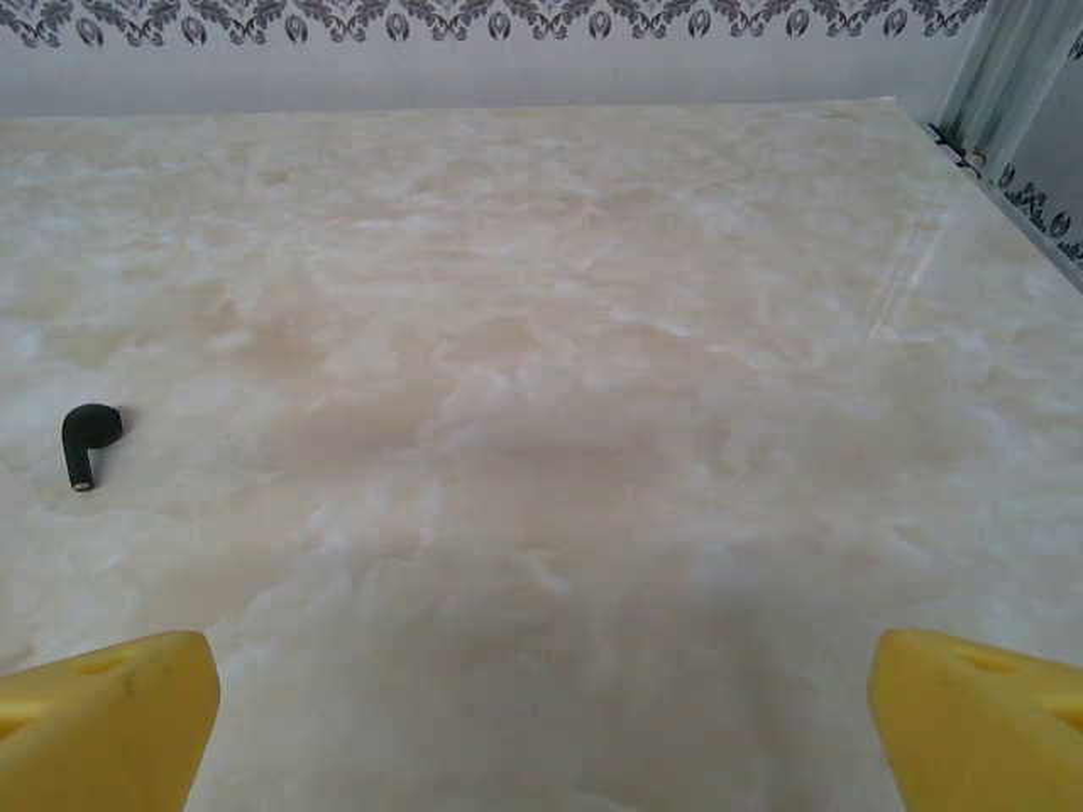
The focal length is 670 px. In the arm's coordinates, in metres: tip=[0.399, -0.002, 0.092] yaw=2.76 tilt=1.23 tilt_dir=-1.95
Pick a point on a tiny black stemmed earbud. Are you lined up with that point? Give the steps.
Tiny black stemmed earbud: at (88, 444)
Spot straight below the gripper: below the image
Offset right in the image ≈ -0.151 m
Offset up in the image ≈ 0.108 m
Image right, in the arm's axes = (cos(yaw), sin(yaw)) = (cos(2.76), sin(2.76)) = (-0.928, 0.372)
Image up, in the arm's axes = (-sin(yaw), cos(yaw)) = (-0.372, -0.928)
Move = offset right * image right + offset up * image up = -0.151 * (-0.928, 0.372) + 0.108 * (-0.372, -0.928) = (0.100, -0.156) m
New position = tip + move = (0.399, -0.002) + (0.100, -0.156) = (0.499, -0.158) m
Length of the move = sqrt(0.100^2 + (-0.156)^2) = 0.185 m
Lined up (within 0.02 m)? 0.185 >= 0.02, so no
